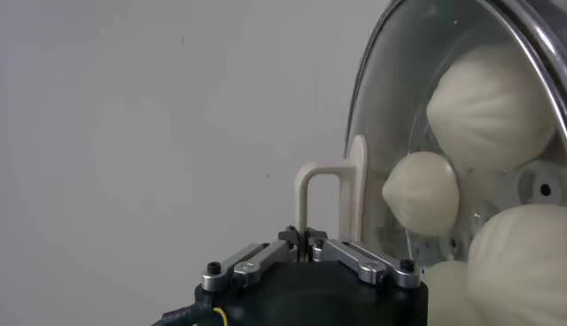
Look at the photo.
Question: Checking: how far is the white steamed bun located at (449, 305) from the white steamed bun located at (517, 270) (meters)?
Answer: ~0.082 m

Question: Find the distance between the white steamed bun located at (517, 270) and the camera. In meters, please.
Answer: ~0.130 m

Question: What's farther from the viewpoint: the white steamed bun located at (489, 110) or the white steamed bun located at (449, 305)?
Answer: the white steamed bun located at (449, 305)

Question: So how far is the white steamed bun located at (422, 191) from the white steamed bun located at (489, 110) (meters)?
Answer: ~0.093 m

